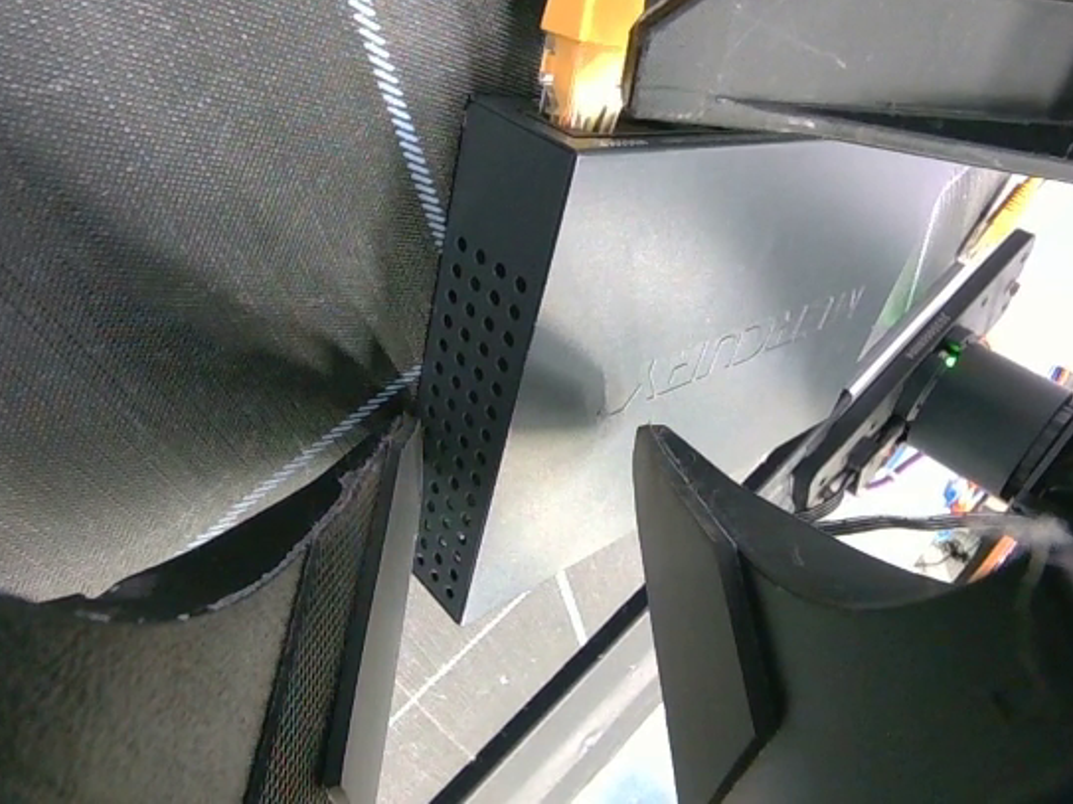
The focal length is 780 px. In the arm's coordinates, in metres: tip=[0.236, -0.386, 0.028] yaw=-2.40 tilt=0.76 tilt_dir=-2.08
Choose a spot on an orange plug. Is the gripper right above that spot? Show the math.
Orange plug: at (593, 8)
Going straight down, the gripper lands at: (524, 429)
Gap right in the picture ≈ 0.012 m
Gap up in the picture ≈ 0.076 m
Picture right, in the arm's axes = (cos(yaw), sin(yaw)) = (cos(-2.40), sin(-2.40)) = (-0.737, -0.675)
Picture up, in the arm's axes = (-sin(yaw), cos(yaw)) = (0.675, -0.737)
Move = gap right × picture right + gap up × picture up = 0.012 × (-0.737, -0.675) + 0.076 × (0.675, -0.737) = (0.042, -0.064) m
Target = tip + move = (0.236, -0.386) + (0.042, -0.064) = (0.278, -0.450) m
Distance to move = √(0.042² + (-0.064)²) = 0.077 m
Lined up (within 0.02 m)? 0.077 ≥ 0.02, so no
